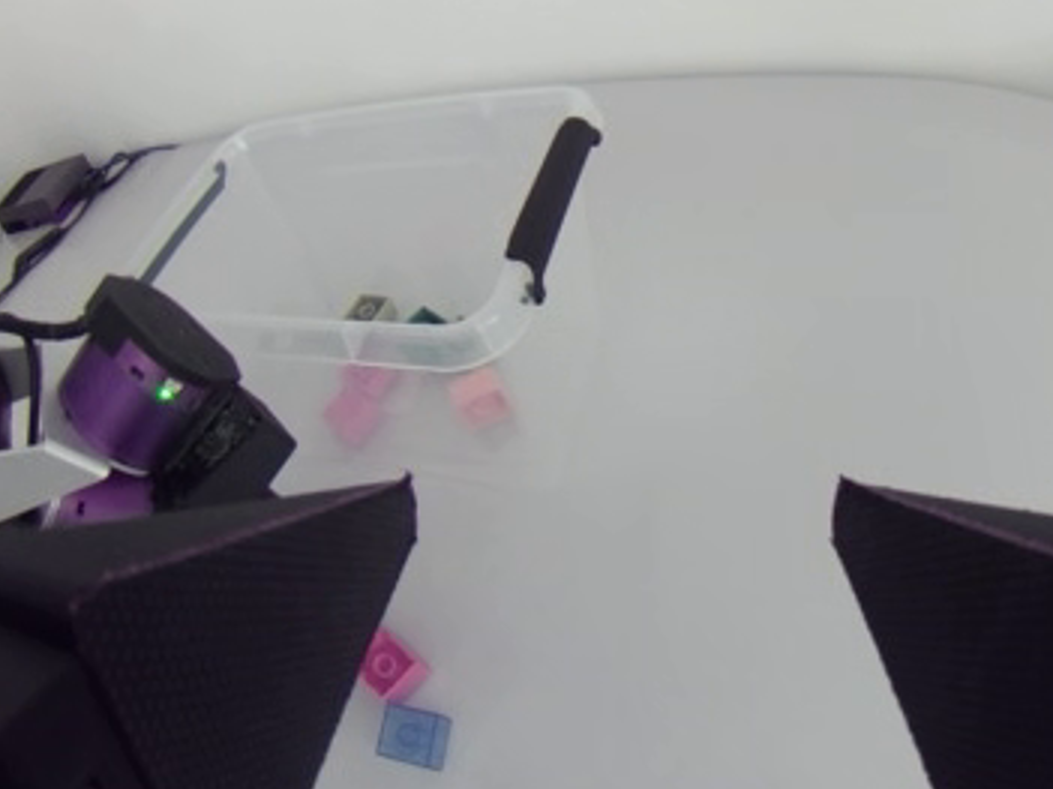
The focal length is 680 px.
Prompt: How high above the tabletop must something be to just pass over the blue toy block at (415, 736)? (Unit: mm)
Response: 22 millimetres

